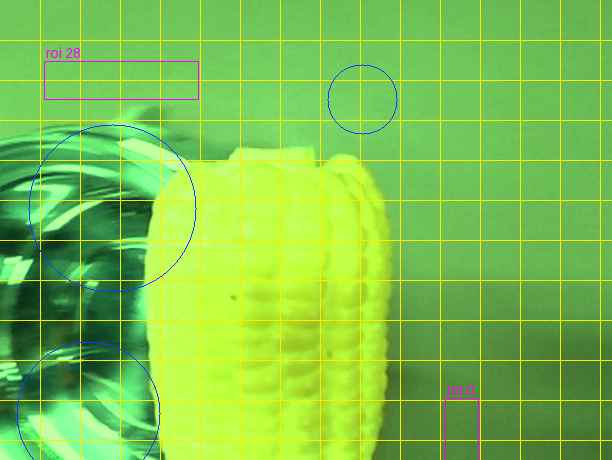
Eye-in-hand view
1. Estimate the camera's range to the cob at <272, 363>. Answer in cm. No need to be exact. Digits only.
11
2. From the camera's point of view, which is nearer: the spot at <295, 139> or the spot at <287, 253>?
spot at <287, 253>
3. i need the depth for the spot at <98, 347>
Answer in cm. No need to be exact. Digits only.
40
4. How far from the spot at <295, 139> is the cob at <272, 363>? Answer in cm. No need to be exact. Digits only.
33
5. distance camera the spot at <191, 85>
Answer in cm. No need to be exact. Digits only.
45
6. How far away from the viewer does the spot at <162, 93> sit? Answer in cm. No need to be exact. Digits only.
45
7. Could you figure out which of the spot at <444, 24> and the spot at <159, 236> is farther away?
spot at <444, 24>
